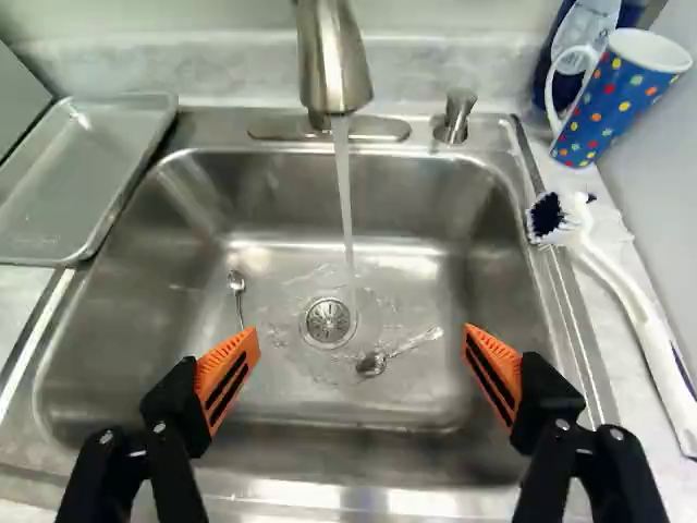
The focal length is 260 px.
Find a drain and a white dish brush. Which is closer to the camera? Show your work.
Drain: pixel (328, 327), depth ~ 50.6 cm
White dish brush: pixel (560, 220), depth ~ 27.9 cm
Compare the depths: 27.9 < 50.6
Answer: white dish brush
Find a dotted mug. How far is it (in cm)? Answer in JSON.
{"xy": [639, 64], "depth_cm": 25.0}
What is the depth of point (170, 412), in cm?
10.5
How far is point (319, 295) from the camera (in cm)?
52.6
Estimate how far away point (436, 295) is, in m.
0.506
